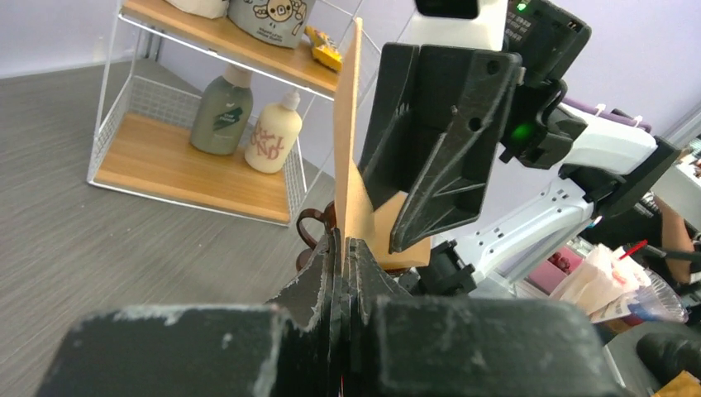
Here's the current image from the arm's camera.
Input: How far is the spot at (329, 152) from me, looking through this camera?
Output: Estimated at 83.8 centimetres.
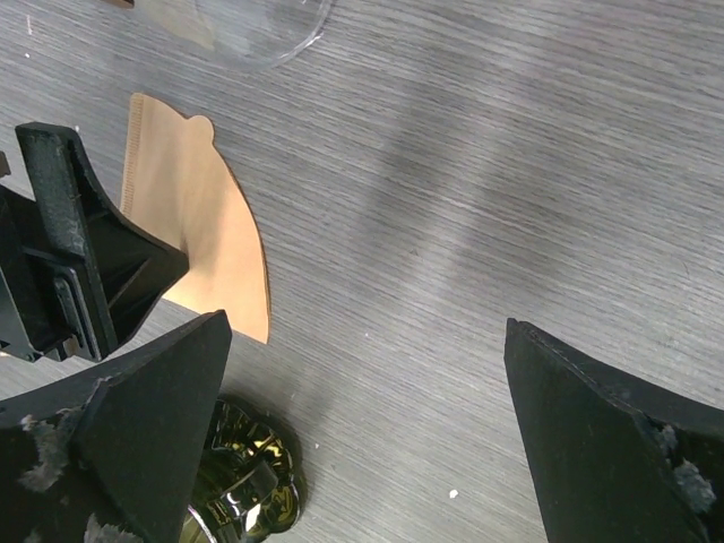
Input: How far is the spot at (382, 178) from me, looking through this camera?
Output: Estimated at 23.7 centimetres.
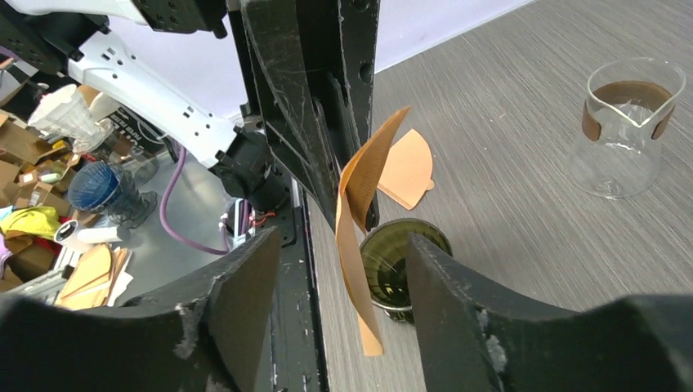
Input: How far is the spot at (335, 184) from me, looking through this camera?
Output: Estimated at 18.7 centimetres.
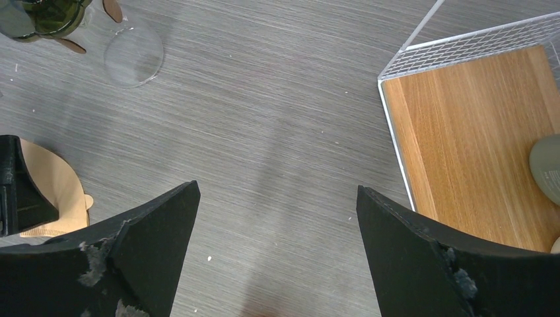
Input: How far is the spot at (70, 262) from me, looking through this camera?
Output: Estimated at 6.1 centimetres.
